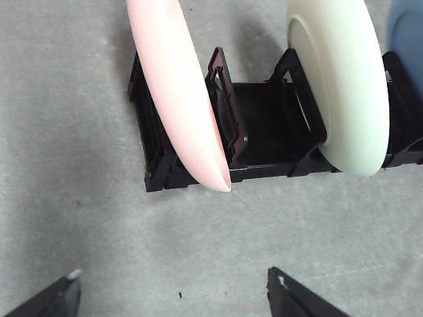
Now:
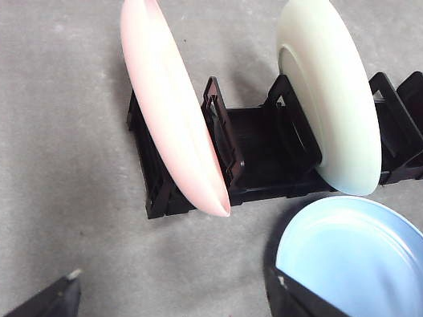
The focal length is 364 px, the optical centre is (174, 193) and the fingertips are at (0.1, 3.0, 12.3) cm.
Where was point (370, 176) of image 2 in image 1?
[375, 157]
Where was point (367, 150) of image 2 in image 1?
[373, 130]
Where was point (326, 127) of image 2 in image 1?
[333, 104]
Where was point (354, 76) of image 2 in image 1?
[367, 51]
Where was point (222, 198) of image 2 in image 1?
[224, 172]
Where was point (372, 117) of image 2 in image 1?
[382, 96]
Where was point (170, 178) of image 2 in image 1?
[172, 149]
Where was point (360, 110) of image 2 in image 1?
[371, 87]
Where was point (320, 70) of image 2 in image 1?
[332, 43]
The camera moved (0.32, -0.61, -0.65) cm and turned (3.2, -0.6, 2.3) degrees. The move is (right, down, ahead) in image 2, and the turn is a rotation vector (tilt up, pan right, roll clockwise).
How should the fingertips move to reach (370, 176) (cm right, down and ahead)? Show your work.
Same point in image 1: (375, 157)
Lens distortion: small
Without the rotation = (375, 157) rotated by (-3.2, 0.6, -2.3) degrees = (378, 169)
Disparity in x = 378 - 370 = 8 px, too small to triangulate
Estimated depth ≈ 30.7 cm
Right of the camera = (x - centre x) · depth / focal length = (370 - 174) · 30.7 / 364 = 16.5 cm
Down from the camera = (y - centre y) · depth / focal length = (176 - 193) · 30.7 / 364 = -1.4 cm
Offset = (right, down, depth) - fingertips = (16.5, -1.4, 30.7) - (0.1, 3.0, 12.3) = (16.4, -4.4, 18.4) cm
Between the fingers? no
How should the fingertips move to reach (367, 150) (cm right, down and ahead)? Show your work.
Same point in image 1: (373, 130)
Lens distortion: small
Without the rotation = (373, 130) rotated by (-3.2, 0.6, -2.3) degrees = (374, 142)
Disparity in y = 142 - 150 = -8 px, too small to triangulate
Estimated depth ≈ 28.5 cm
Right of the camera = (x - centre x) · depth / focal length = (367 - 174) · 28.5 / 364 = 15.1 cm
Down from the camera = (y - centre y) · depth / focal length = (150 - 193) · 28.5 / 364 = -3.4 cm
Offset = (right, down, depth) - fingertips = (15.1, -3.4, 28.5) - (0.1, 3.0, 12.3) = (15.0, -6.4, 16.2) cm
Between the fingers? no
